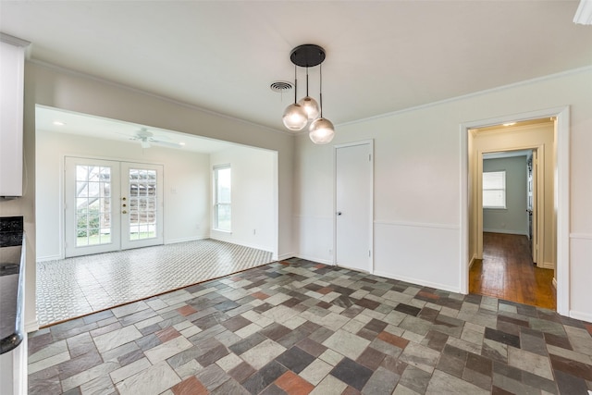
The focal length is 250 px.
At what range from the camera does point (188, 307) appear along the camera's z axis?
2.79 m

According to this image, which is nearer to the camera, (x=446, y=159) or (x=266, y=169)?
(x=446, y=159)

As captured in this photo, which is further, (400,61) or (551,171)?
(551,171)

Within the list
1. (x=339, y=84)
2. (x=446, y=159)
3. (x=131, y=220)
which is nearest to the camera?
(x=339, y=84)

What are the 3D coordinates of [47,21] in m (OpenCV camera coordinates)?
(-1.83, -1.29, 1.81)

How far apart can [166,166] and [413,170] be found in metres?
5.87

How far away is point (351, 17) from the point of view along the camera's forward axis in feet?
5.73

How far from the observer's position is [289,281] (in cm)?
361

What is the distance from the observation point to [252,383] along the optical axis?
5.55ft

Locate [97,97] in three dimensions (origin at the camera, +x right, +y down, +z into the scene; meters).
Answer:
(-2.13, -1.07, 2.65)

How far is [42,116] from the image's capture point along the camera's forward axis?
3.97m

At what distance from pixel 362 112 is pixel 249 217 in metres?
3.71

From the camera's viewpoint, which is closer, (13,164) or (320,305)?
(13,164)

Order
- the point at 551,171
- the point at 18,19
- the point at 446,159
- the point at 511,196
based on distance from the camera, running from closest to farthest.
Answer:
the point at 18,19
the point at 446,159
the point at 551,171
the point at 511,196

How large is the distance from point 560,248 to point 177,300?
14.3ft

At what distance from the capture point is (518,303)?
2895mm

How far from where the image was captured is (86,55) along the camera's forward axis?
222cm

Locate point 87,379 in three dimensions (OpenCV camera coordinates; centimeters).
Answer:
(-145, 127, 171)

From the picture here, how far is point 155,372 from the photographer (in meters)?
1.79

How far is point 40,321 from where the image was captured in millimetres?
2467

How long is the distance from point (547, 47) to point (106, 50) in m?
3.81

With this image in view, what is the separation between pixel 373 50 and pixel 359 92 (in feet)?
2.78

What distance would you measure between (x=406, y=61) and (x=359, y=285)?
2.77 meters
